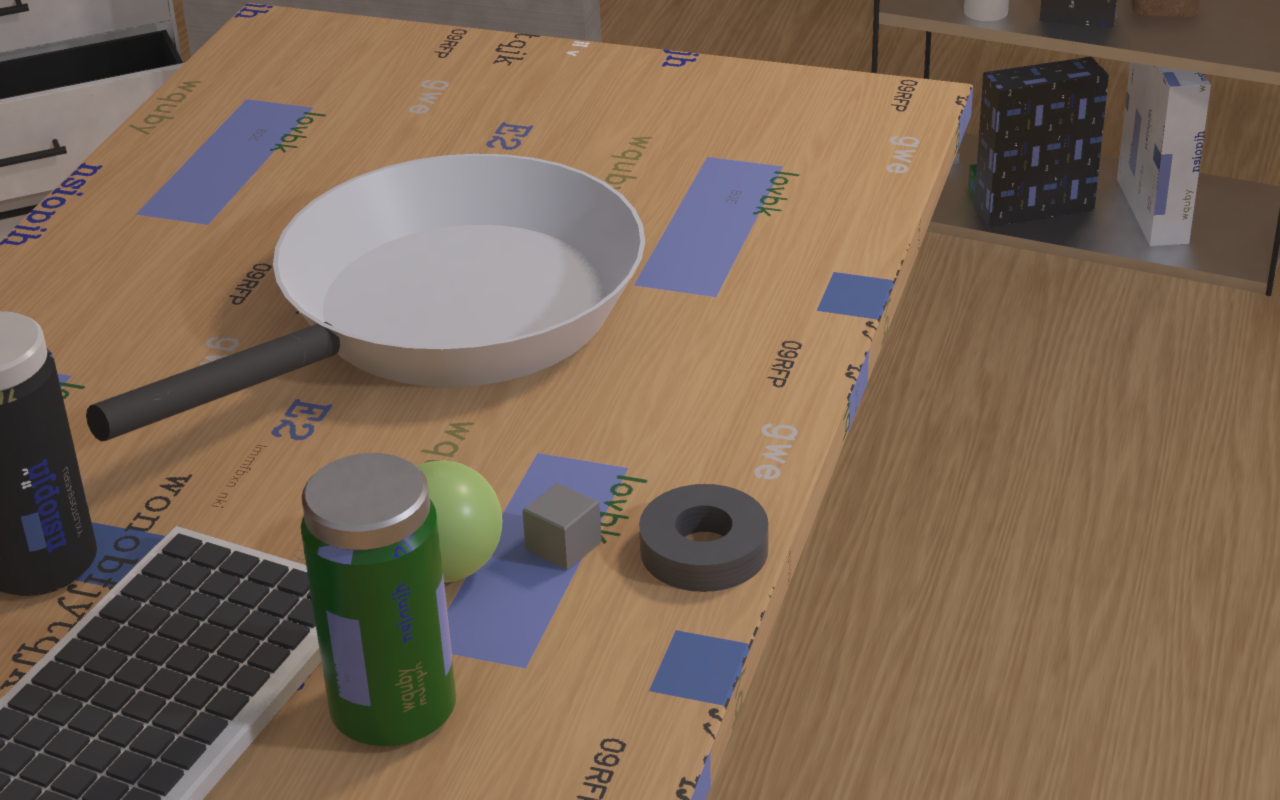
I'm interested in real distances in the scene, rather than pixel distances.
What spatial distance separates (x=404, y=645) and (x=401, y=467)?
87mm

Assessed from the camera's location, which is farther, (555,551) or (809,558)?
(809,558)

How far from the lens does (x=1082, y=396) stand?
109.81 inches

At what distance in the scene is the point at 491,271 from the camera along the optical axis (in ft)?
4.74

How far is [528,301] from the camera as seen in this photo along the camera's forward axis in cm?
141.4

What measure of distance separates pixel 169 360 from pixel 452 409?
195 mm

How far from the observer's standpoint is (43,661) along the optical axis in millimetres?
1129

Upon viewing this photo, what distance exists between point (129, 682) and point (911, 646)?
1426 millimetres

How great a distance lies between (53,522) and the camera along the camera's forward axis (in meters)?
1.17

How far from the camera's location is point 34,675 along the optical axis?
44.11 inches

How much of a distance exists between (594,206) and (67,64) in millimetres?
1842

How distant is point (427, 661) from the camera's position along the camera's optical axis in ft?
3.49

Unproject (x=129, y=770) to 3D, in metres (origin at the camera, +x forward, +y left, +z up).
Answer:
(1.058, 0.250, -0.182)

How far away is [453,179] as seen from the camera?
149.2cm

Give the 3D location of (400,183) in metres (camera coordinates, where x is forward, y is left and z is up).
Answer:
(1.484, 0.165, 0.149)

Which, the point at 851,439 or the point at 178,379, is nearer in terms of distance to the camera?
the point at 178,379

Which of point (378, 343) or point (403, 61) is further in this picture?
point (403, 61)

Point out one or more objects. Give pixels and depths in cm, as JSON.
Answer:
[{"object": "jar", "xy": [378, 598], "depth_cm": 102.6}, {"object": "block", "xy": [562, 526], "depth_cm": 118.1}]
